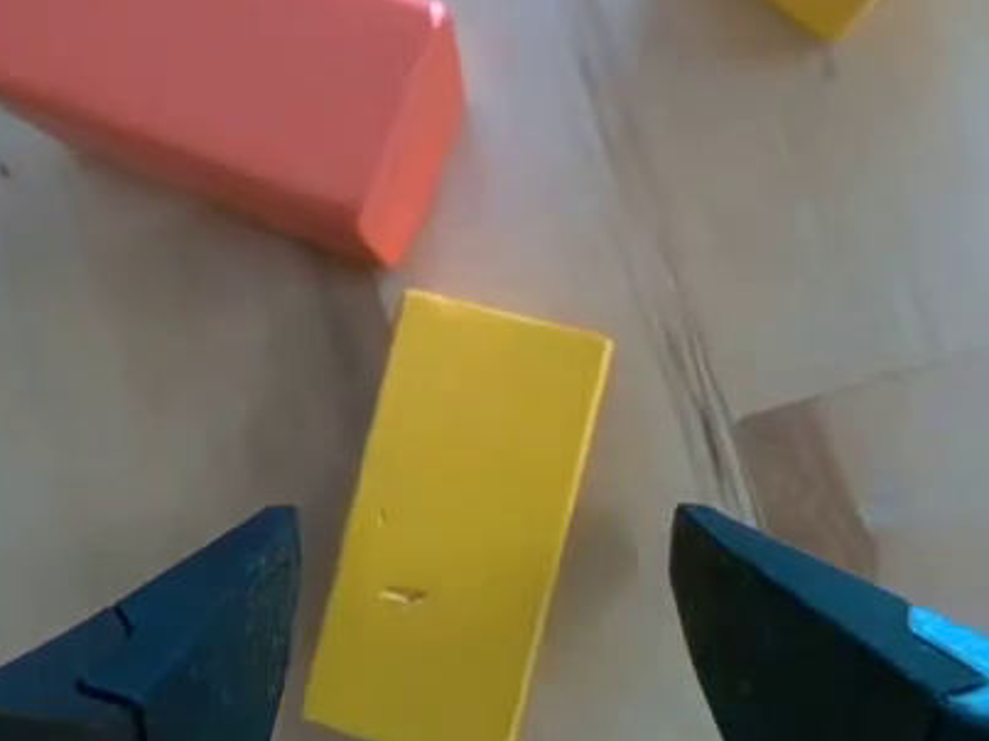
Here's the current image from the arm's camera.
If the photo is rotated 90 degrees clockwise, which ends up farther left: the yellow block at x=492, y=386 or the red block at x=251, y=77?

the yellow block

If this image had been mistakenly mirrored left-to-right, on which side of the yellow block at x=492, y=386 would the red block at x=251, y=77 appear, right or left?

right

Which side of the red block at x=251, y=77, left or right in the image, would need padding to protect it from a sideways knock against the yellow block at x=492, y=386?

right

